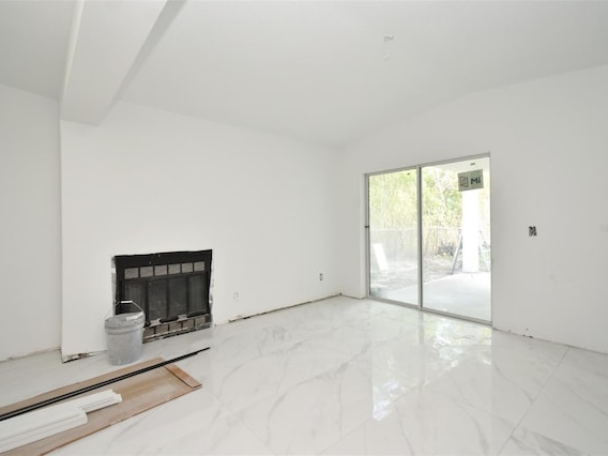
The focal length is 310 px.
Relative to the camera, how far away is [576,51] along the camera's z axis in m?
2.95

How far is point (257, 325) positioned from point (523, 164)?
12.3ft

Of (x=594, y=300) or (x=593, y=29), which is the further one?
(x=594, y=300)

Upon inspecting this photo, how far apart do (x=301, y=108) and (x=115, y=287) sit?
310 centimetres

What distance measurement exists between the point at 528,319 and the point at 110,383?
171 inches

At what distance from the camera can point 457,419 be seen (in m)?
2.14

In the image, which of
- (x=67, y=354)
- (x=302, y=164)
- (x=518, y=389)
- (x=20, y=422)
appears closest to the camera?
(x=20, y=422)

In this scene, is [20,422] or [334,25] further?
[334,25]

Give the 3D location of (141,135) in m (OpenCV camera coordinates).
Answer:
(-1.88, -1.07, 3.55)

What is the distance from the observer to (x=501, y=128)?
3.79 metres

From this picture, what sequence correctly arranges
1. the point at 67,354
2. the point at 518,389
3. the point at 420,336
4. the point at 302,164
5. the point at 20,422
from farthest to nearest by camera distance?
the point at 302,164
the point at 420,336
the point at 67,354
the point at 518,389
the point at 20,422

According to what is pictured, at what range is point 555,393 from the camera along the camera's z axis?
2.47 meters

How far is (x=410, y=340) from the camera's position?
3532 mm

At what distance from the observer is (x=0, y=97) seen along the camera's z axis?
9.77 feet

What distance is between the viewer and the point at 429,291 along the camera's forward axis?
4.69m

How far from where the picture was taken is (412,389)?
8.26ft

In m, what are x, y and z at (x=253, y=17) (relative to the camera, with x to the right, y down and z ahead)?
(-0.41, -1.67, 2.47)

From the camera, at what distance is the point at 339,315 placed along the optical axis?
4.52 m

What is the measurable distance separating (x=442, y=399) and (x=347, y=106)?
11.3 feet

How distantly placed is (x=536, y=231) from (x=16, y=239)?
5.55m

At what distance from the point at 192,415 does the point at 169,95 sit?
315 centimetres

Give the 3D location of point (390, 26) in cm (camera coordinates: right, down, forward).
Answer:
(72, -171, 266)
